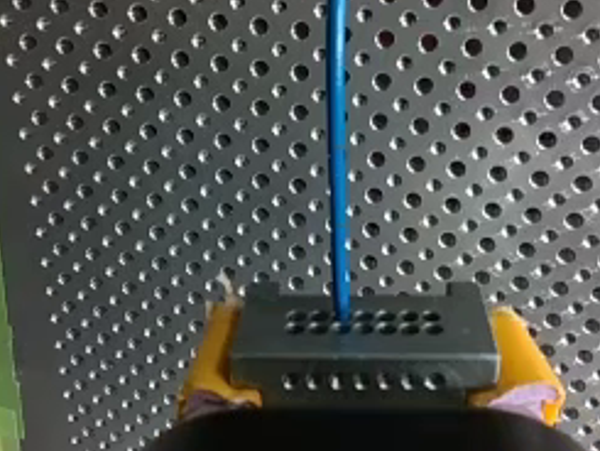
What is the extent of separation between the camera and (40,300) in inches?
18.23

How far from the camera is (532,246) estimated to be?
0.37 meters

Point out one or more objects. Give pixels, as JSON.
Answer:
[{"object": "connector", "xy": [366, 339]}]

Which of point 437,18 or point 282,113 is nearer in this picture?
point 437,18

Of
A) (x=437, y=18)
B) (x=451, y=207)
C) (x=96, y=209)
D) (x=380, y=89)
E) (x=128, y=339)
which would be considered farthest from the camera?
(x=128, y=339)

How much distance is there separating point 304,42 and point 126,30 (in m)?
0.09

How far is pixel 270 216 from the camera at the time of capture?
1.301 feet

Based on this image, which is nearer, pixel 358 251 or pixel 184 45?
pixel 184 45

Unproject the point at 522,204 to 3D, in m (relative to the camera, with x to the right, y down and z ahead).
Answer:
(0.110, -0.010, 0.359)

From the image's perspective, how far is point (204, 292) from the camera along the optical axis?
0.43 m

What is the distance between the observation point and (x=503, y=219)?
0.36 m

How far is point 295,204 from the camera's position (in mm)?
390

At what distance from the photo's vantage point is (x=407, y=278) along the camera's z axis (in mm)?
395

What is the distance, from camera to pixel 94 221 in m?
0.43

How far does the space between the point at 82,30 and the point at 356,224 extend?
167 millimetres

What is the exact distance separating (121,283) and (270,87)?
0.516 ft

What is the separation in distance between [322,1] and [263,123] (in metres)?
0.07

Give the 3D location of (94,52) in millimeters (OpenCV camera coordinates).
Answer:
(-102, -86, 377)
